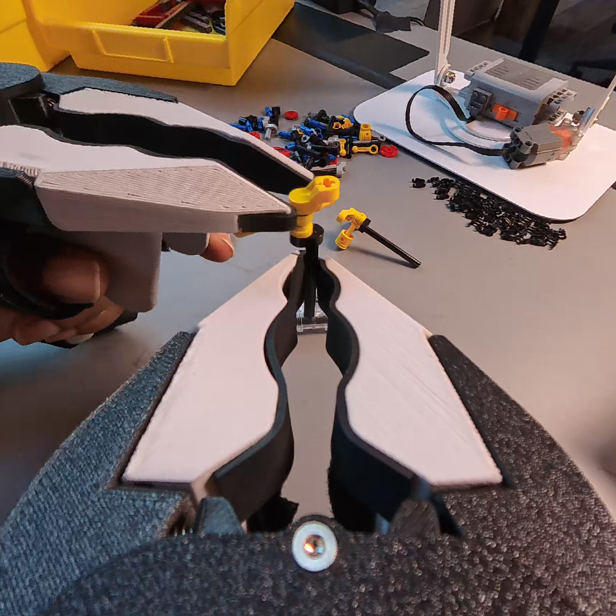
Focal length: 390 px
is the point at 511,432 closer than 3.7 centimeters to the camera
no
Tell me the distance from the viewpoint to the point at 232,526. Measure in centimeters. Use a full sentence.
The point at 232,526 has a depth from the camera of 5.8 centimeters.
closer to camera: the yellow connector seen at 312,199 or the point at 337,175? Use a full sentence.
In this photo, of the yellow connector seen at 312,199 and the point at 337,175, the one closer to the camera is the yellow connector seen at 312,199.
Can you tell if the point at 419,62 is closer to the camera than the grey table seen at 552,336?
no
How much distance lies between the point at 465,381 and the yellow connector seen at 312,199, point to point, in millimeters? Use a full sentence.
Measured point to point, the point at 465,381 and the yellow connector seen at 312,199 are 65 millimeters apart.
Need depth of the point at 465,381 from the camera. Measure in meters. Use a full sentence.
Relative to the camera, the point at 465,381 sits at a depth of 0.083 meters.
